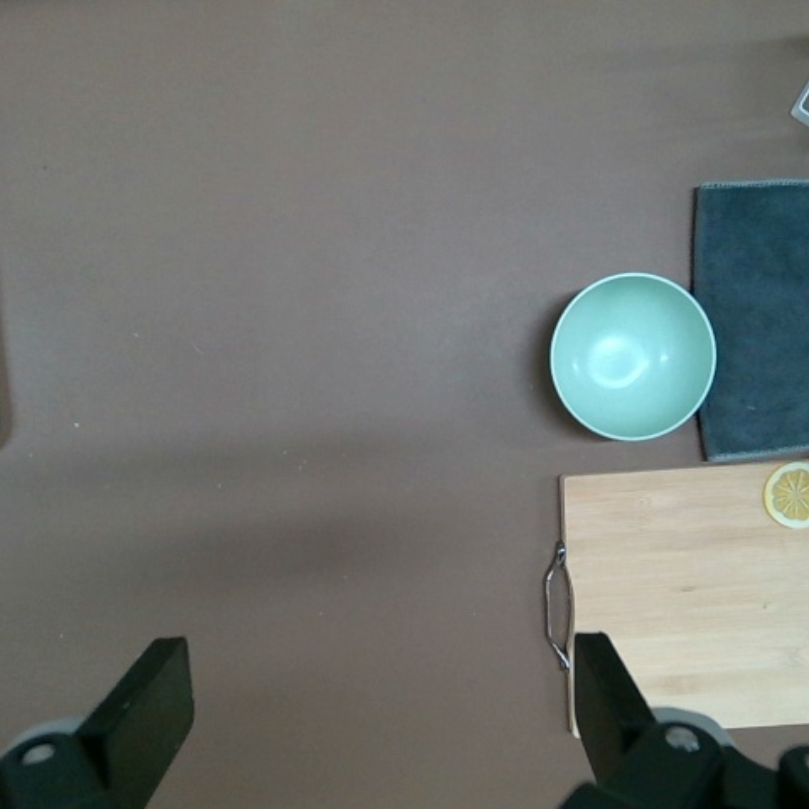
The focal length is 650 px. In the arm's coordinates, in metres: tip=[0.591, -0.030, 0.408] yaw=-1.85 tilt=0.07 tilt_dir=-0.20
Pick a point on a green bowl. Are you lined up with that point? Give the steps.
Green bowl: at (634, 341)
Spot straight below the gripper: (412, 451)
Error right in the picture ~ 0.190 m
Error up in the picture ~ 0.094 m
Picture right, in the arm's axes = (cos(yaw), sin(yaw)) = (cos(-1.85), sin(-1.85)) = (-0.276, -0.961)
Picture up, in the arm's axes = (-sin(yaw), cos(yaw)) = (0.961, -0.276)
Move = error right * picture right + error up * picture up = 0.190 * (-0.276, -0.961) + 0.094 * (0.961, -0.276) = (0.038, -0.209) m
New position = tip + move = (0.591, -0.030) + (0.038, -0.209) = (0.629, -0.239) m
Length of the move = sqrt(0.038**2 + (-0.209)**2) = 0.212 m
Lined up (within 0.02 m)? 0.212 >= 0.02, so no
